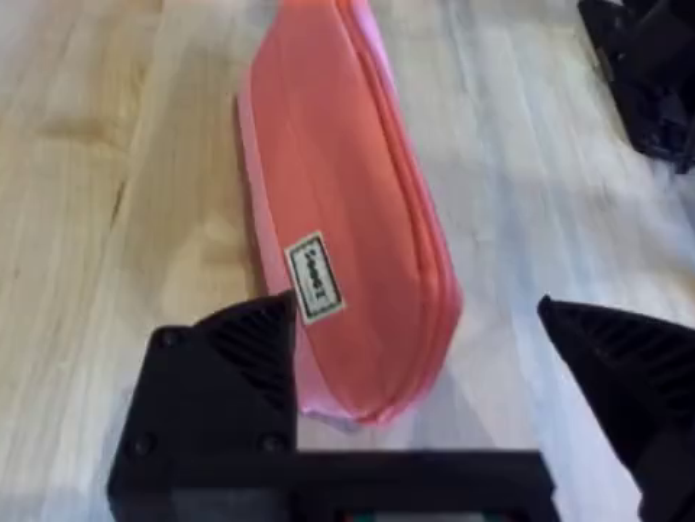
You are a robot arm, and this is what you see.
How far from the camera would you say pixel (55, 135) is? around 10.3 in
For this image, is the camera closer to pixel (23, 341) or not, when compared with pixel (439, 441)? yes
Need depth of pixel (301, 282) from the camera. around 8.7 in
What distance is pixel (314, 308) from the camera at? around 8.6 in
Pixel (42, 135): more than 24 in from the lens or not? no
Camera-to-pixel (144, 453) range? around 4.3 in
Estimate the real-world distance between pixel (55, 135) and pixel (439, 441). around 9.7 in
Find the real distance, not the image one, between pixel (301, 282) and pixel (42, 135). around 6.3 in
